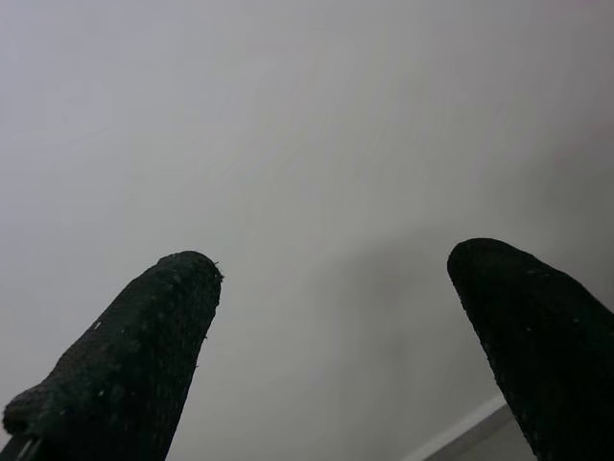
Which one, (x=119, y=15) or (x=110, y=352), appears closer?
(x=110, y=352)

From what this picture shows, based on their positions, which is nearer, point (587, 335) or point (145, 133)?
point (587, 335)

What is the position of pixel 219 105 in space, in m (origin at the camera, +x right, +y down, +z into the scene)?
(-0.089, -0.121, 0.380)

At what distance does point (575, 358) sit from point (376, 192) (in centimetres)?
44.2

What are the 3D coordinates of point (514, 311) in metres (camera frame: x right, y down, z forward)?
(0.040, 0.016, 0.076)

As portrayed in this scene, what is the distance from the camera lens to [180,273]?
0.274 feet

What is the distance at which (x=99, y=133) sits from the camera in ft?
1.142

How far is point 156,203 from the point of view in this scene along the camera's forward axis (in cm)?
39.2

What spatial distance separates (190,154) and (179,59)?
87 millimetres

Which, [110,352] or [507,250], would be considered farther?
[507,250]

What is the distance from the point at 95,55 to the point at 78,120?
0.057 m

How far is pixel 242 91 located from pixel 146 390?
1.185 ft

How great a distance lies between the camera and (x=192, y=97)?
0.368m

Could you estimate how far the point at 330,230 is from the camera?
0.491m

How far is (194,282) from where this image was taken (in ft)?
0.281

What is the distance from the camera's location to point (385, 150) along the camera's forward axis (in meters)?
0.478

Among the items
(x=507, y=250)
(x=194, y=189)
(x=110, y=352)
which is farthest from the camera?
(x=194, y=189)

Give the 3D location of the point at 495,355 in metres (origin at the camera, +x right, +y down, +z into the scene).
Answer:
(0.039, 0.027, 0.082)

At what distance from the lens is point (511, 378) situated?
0.249 ft

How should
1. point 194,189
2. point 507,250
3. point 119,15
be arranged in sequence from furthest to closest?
point 194,189 > point 119,15 > point 507,250

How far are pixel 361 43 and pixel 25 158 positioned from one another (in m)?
0.338

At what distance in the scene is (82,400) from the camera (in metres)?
0.054

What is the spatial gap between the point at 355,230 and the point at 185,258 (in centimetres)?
42.6
